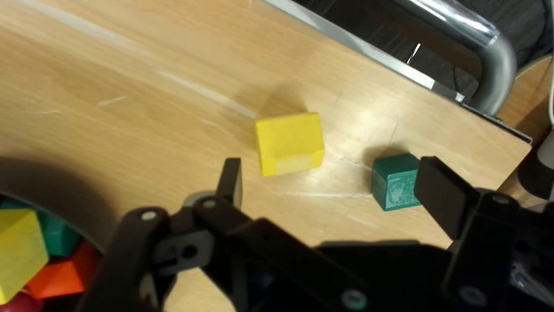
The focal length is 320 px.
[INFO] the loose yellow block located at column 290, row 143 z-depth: 19.4 cm.
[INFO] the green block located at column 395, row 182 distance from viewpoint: 23.3 cm.
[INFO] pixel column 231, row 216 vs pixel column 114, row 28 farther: Pixel column 114, row 28.
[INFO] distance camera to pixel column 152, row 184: 23.2 cm.
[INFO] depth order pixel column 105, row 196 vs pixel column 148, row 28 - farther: Pixel column 105, row 196.
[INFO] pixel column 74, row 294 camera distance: 22.7 cm.
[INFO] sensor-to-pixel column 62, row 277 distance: 21.3 cm.
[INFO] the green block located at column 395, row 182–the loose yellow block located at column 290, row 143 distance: 9.2 cm.
